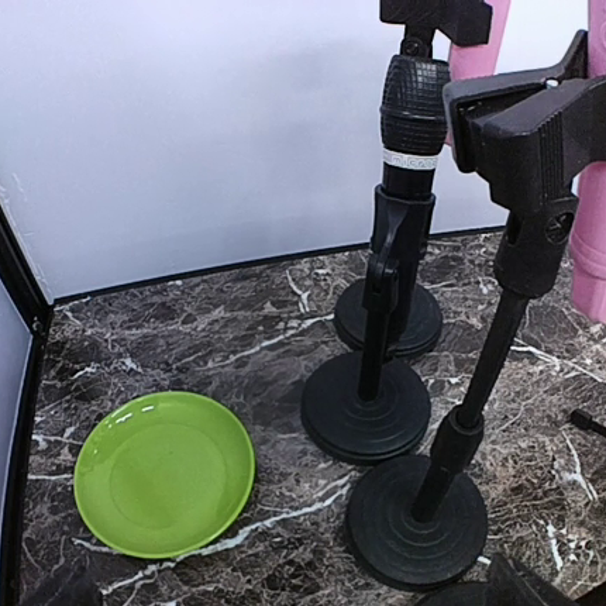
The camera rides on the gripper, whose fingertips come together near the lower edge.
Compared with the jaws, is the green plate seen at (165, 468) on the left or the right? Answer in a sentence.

In this image, the green plate seen at (165, 468) sits on the gripper's left.

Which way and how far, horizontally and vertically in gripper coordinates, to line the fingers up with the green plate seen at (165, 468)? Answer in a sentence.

In the end effector's frame, pointing the fingers straight at the green plate seen at (165, 468) calls for a shift of 9.8 cm left and 16.4 cm down.

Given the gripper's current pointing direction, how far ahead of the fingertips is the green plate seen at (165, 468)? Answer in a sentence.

The gripper's remaining advance to be level with the green plate seen at (165, 468) is 24.2 cm.

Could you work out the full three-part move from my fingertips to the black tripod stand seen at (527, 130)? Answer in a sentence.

To land the fingertips on the black tripod stand seen at (527, 130), translate the gripper 5.6 cm right, 9.3 cm up and 4.7 cm forward.

